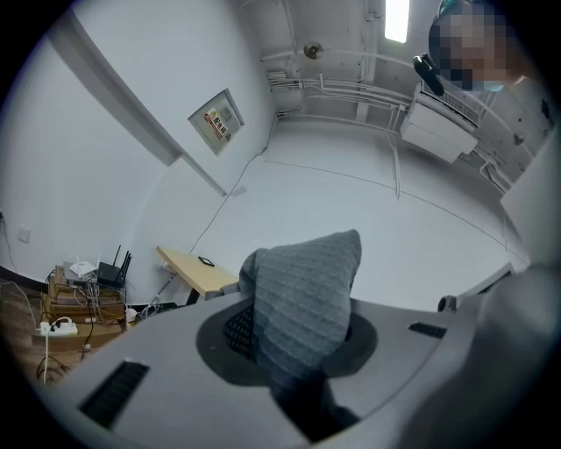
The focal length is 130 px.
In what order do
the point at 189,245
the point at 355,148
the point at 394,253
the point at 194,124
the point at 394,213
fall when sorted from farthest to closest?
the point at 355,148
the point at 189,245
the point at 394,213
the point at 394,253
the point at 194,124

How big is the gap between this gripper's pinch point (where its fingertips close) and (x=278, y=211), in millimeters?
1174

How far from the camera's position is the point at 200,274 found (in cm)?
69.8

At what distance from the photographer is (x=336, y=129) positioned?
1.457 metres

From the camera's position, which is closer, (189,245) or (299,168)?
(189,245)

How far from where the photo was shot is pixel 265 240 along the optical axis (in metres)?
1.203

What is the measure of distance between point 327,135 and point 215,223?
1749 millimetres

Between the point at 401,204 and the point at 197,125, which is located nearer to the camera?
the point at 197,125

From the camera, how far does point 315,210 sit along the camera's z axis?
119.5 centimetres

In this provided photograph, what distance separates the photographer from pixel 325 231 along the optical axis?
1.108 metres

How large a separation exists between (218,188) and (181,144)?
1.881 ft

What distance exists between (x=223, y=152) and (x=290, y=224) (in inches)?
37.22

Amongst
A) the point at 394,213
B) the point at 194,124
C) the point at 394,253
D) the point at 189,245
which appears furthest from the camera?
the point at 189,245

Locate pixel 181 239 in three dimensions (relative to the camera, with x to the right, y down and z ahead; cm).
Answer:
(-91.4, 13.8, 104.3)

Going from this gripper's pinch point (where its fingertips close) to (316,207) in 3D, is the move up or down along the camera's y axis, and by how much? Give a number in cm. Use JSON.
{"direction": "up", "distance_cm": 21.6}

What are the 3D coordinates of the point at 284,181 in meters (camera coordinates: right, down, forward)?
(0.032, -0.459, 1.369)

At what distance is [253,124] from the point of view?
4.306 ft

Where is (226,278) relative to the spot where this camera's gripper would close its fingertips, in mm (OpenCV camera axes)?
(-421, 351, 803)

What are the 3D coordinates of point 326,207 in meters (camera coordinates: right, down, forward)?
(0.417, -0.162, 1.182)

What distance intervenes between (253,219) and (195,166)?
0.719m

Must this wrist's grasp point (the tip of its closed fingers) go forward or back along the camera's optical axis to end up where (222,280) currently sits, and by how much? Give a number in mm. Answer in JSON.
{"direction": "forward", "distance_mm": 718}

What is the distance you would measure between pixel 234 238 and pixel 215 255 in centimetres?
27.8

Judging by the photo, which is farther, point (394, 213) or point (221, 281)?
point (394, 213)

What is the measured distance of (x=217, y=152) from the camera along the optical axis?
1.071 m

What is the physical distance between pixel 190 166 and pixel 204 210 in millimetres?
449

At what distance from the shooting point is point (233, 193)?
4.631 feet

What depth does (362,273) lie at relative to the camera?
921 millimetres
